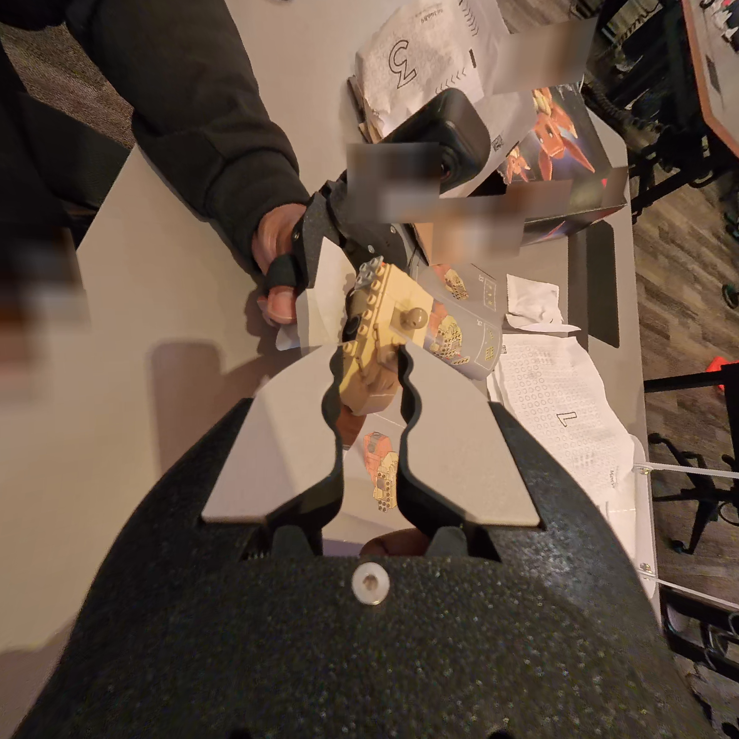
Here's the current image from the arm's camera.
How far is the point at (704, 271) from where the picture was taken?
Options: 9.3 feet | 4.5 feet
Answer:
9.3 feet
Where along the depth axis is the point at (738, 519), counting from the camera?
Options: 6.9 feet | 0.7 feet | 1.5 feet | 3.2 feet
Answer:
6.9 feet
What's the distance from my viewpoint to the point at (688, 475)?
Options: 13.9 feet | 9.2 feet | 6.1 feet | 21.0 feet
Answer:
6.1 feet
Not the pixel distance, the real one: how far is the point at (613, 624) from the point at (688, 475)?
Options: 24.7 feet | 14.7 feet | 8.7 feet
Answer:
8.7 feet
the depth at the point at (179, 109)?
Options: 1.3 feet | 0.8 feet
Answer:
0.8 feet
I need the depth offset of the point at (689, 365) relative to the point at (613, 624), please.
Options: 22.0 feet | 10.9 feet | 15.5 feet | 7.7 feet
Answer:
7.7 feet
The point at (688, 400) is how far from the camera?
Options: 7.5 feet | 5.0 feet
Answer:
7.5 feet
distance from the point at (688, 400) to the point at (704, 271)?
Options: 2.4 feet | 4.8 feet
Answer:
4.8 feet
